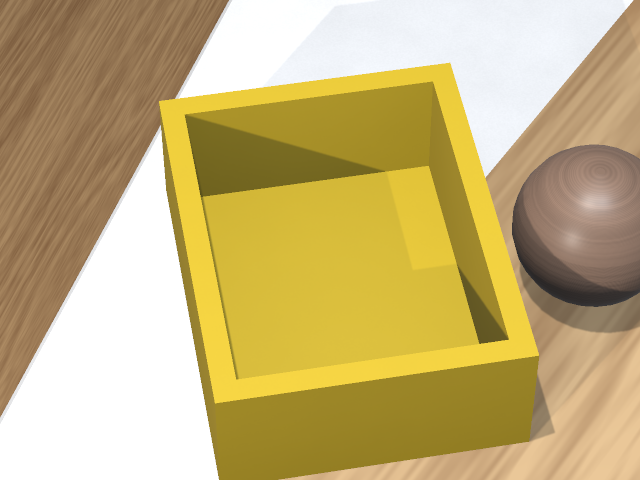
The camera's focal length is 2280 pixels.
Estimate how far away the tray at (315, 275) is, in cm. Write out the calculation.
Physical size ≈ 10.8 cm
Opposite edges: (185, 295), (505, 246)
Apparent size = √((505 − 185)² + (295 − 246)²) = 324 px
Depth = focal length × physical size ÷ apparent size = 2280 × 10.8 ÷ 324 = 76.0 cm
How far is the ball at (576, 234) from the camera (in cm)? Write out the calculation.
Physical size ≈ 5.3 cm
Opposite edges: (576, 146), (576, 304)
Apparent size = 304 − 146 = 158 px
Depth = focal length × physical size ÷ apparent size = 2280 × 5.3 ÷ 158 = 76.5 cm
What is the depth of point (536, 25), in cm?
87.1
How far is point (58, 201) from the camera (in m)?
1.934
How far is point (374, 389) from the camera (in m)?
0.708
